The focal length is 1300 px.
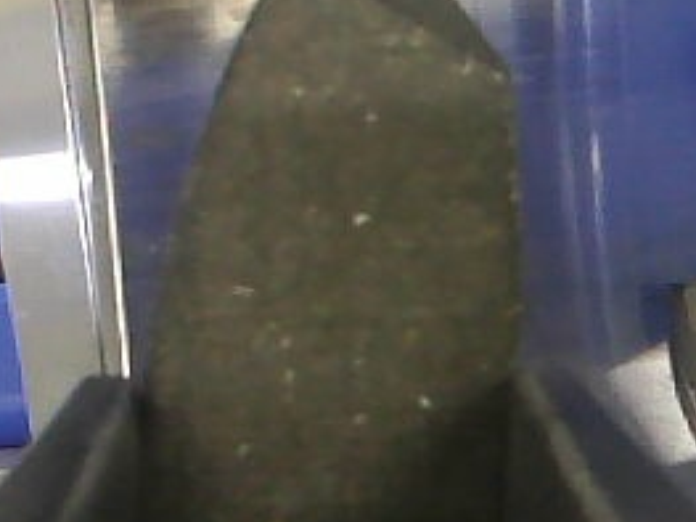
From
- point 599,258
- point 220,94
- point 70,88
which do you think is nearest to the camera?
point 220,94

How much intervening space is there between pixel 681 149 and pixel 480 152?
0.428 meters

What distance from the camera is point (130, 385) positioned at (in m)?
0.115

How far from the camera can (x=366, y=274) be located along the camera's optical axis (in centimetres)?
11.0

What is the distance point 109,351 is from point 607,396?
175 mm

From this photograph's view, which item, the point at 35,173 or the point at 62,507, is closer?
the point at 62,507

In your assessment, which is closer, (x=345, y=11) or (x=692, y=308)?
(x=345, y=11)

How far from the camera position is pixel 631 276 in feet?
1.519

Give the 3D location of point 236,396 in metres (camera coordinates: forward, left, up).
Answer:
(0.109, 0.009, -0.011)

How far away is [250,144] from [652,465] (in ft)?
0.134

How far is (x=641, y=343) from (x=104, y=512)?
0.359 m

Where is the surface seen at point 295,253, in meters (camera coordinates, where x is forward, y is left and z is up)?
(0.110, 0.004, 0.001)

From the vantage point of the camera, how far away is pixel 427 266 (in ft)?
0.363

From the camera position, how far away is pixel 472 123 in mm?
111

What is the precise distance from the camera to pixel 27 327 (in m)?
0.761

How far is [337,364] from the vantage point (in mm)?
110

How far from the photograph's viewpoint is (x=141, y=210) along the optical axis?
0.486 metres

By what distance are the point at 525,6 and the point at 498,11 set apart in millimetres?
13

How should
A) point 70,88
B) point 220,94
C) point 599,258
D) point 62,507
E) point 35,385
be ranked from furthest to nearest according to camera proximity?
point 35,385 > point 70,88 > point 599,258 > point 220,94 > point 62,507

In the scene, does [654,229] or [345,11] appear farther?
[654,229]

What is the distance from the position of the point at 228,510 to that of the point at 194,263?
0.020 meters

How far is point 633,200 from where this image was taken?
495 mm

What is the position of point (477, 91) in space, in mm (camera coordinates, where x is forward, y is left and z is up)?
(111, -11, 14)
